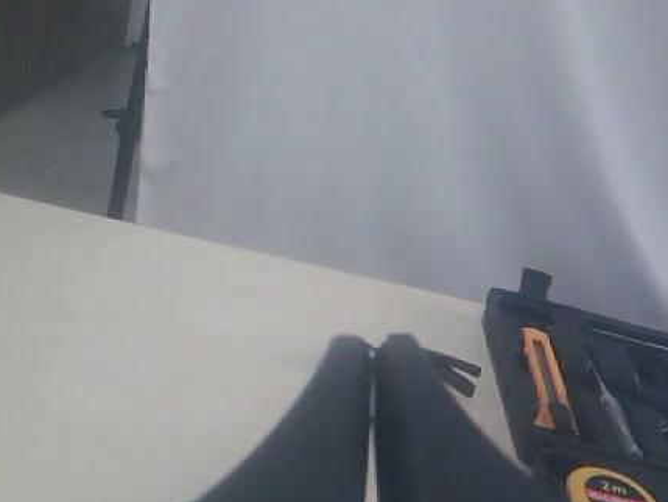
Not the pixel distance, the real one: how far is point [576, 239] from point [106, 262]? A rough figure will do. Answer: ~0.41 m
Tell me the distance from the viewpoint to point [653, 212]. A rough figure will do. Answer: Its depth is about 0.68 m.
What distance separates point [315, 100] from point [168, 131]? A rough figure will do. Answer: Straight line: 0.14 m.
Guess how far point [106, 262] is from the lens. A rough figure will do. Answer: The depth is 0.57 m.
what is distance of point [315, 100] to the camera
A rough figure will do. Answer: Around 0.68 m.
